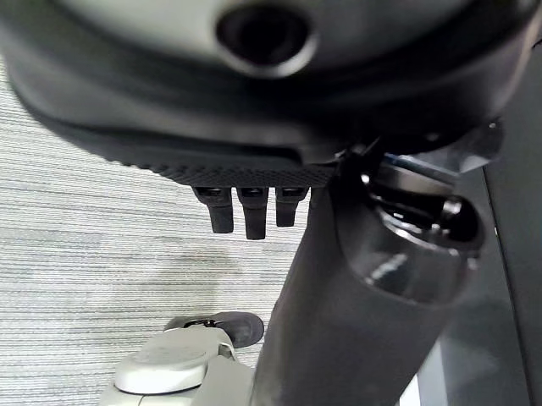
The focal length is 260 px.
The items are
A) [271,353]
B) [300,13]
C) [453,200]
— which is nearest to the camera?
[300,13]

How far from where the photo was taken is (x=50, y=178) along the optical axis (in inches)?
20.35

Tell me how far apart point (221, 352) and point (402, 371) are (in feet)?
0.768

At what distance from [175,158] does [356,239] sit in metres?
0.049

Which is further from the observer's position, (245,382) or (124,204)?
(124,204)

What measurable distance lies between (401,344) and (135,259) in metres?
0.580

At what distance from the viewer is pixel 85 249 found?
1.692 feet

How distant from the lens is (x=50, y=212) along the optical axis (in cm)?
50.9

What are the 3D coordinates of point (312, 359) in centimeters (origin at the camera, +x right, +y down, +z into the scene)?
(0.9, 4.5, 7.9)

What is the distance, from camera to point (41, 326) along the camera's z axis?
0.477 m

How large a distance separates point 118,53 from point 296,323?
3.12 inches

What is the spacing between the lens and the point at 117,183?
550 millimetres

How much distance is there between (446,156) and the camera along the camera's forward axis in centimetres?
6.5

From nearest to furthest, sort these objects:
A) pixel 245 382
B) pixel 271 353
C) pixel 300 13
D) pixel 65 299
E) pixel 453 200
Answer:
pixel 300 13
pixel 453 200
pixel 271 353
pixel 245 382
pixel 65 299

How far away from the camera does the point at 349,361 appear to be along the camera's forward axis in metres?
0.074

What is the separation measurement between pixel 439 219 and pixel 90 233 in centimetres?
62.9

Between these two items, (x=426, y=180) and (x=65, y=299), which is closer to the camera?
(x=426, y=180)

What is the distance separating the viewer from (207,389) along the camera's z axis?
18.9cm

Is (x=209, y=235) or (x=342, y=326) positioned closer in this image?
(x=342, y=326)

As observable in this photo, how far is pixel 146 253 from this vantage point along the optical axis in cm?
54.1

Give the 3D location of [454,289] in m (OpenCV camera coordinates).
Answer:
(0.038, 0.017, 0.057)

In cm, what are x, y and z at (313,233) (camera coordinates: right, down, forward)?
(0.9, 0.6, 7.5)

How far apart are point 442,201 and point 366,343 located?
0.042 metres
